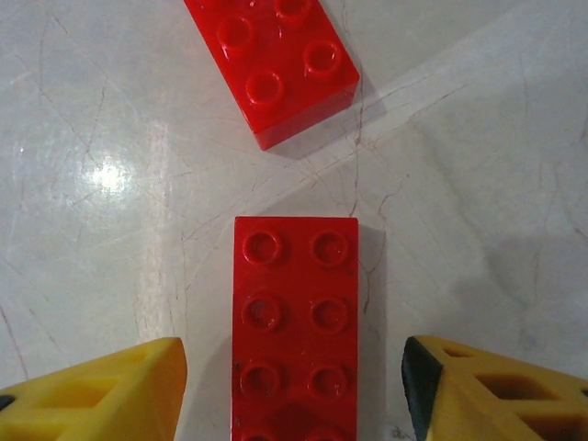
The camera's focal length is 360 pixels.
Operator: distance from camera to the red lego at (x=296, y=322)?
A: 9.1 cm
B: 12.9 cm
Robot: A
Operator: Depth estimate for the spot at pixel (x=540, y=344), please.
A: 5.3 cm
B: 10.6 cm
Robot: B
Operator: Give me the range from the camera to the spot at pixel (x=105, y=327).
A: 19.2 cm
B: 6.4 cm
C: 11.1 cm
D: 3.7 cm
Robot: C
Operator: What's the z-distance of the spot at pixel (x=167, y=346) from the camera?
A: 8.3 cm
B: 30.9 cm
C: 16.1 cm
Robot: A
